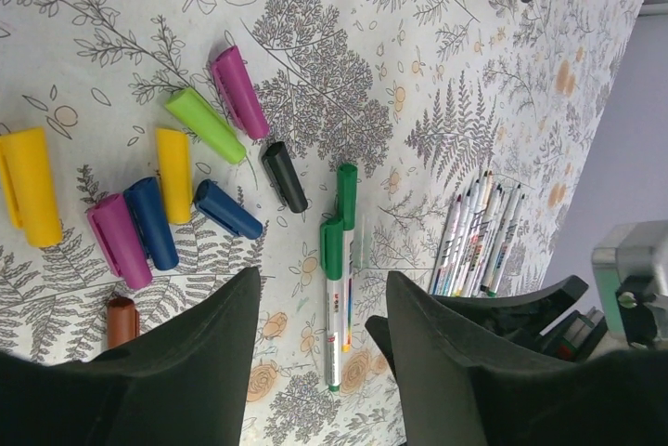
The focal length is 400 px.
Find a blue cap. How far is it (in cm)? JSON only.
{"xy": [142, 194], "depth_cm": 16.1}
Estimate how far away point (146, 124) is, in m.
0.164
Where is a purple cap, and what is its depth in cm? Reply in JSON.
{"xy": [114, 232], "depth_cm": 15.7}
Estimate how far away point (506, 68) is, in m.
0.376
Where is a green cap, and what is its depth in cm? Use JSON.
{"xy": [347, 171], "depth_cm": 24.7}
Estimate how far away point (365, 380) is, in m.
0.349
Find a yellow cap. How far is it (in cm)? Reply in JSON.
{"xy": [21, 146], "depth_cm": 13.0}
